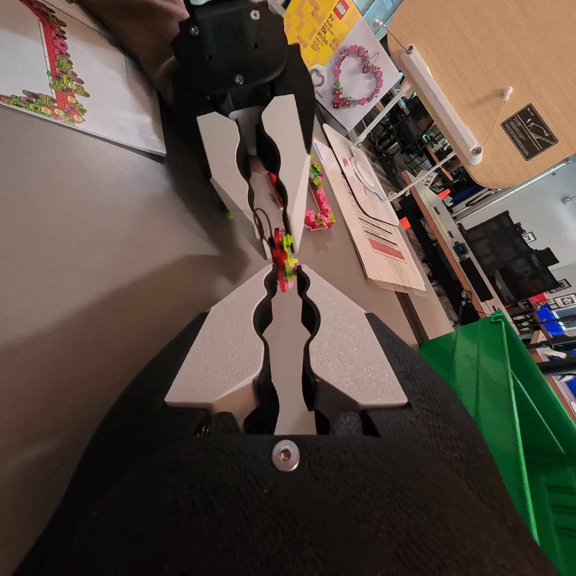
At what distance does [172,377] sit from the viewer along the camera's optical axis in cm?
7.1

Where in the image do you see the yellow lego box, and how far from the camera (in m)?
[324, 28], 0.438 m

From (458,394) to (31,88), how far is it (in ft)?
1.260

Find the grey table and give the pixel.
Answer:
(93,218)

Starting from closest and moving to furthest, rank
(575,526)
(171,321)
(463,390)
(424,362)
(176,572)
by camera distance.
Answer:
(176,572)
(424,362)
(171,321)
(463,390)
(575,526)

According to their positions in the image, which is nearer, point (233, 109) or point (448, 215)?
point (233, 109)

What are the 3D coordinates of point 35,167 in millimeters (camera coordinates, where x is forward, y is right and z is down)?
(135, -141, -67)

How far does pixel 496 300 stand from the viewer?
1596 millimetres

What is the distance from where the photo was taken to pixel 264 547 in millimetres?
39

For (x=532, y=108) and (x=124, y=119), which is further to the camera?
(x=532, y=108)

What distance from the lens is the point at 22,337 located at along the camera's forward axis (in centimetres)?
10.5

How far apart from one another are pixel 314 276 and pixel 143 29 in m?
0.256

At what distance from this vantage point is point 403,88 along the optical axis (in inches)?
16.63

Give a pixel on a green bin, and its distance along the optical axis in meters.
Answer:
[498, 421], 0.163 meters

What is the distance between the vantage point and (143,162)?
18.2 centimetres

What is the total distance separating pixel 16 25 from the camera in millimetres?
161

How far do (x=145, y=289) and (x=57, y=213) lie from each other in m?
0.060

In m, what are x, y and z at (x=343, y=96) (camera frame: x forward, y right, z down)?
(0.530, 0.122, -0.420)

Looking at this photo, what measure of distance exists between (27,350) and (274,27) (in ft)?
0.739

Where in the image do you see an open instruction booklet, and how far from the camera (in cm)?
(78, 78), 17.4 cm

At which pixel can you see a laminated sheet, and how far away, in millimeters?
[380,224], 456 millimeters

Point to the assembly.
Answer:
(280, 260)

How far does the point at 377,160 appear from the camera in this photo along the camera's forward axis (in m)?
4.119
